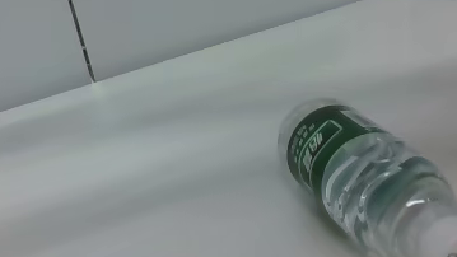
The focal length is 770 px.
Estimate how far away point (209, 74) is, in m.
0.796
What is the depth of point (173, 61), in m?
0.867
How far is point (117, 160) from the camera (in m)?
0.630
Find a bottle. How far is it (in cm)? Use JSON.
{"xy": [383, 194], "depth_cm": 39.2}
